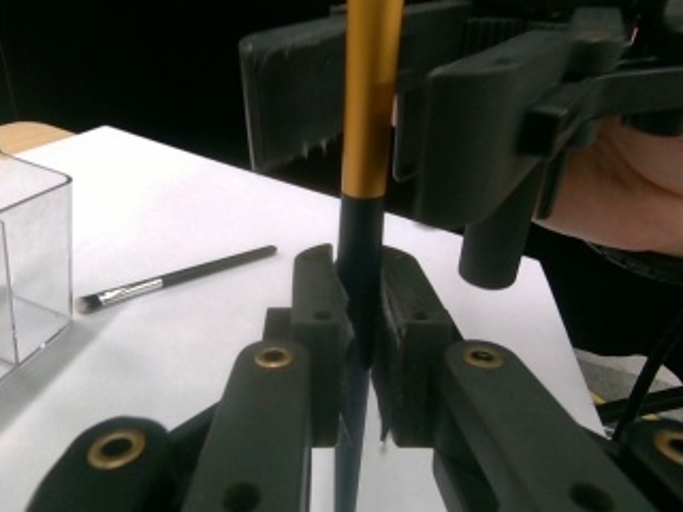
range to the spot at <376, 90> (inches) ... 2.5
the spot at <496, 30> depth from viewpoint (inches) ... 5.2
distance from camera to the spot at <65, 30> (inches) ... 37.4
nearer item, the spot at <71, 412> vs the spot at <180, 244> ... spot at <71, 412>
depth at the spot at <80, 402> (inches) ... 8.0
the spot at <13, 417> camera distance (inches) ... 7.4
